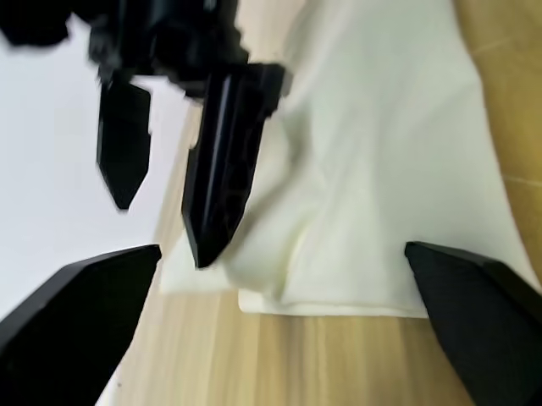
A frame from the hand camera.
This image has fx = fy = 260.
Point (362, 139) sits 13.7 cm from the camera.
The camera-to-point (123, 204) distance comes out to 19.2 cm.
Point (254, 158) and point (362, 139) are 6.5 cm apart.
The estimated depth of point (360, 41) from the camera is 15.2 cm.
